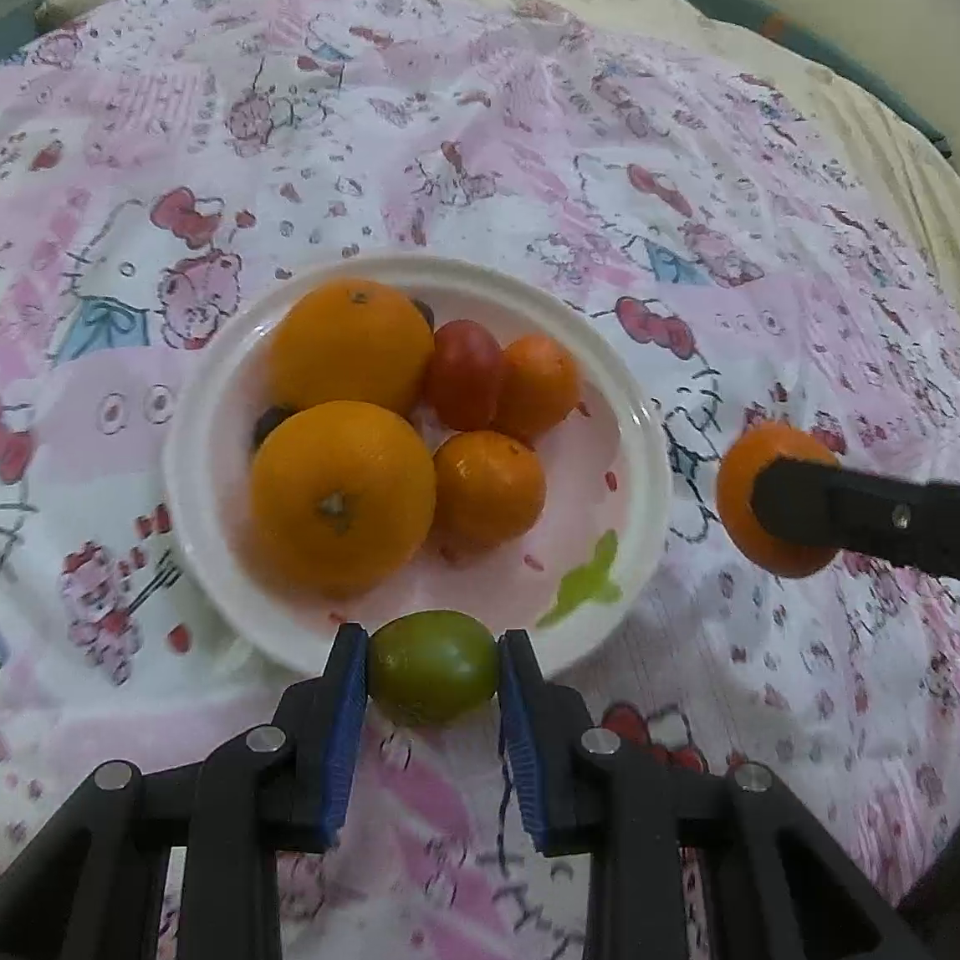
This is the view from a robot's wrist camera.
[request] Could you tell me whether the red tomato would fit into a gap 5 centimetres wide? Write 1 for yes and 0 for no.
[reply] 1
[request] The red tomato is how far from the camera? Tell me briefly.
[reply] It's roughly 17.9 centimetres from the lens.
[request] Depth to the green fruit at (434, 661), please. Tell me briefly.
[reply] Depth: 10.8 centimetres.
